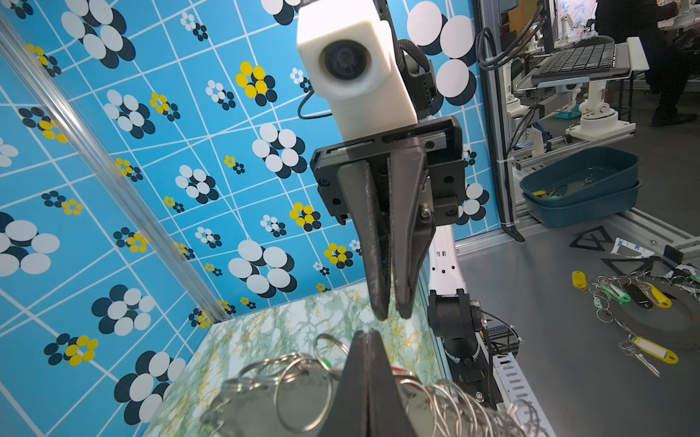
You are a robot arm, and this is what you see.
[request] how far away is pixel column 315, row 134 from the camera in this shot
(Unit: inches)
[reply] Depth: 25.5 in.
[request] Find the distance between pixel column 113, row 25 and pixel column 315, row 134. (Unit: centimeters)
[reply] 48.1 cm or so.
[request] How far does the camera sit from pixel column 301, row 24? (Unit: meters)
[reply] I'd say 0.095 m.
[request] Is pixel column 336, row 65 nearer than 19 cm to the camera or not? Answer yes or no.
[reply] Yes
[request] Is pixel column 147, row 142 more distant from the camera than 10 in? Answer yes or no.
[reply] Yes
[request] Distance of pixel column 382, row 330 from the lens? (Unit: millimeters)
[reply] 597 mm from the camera.
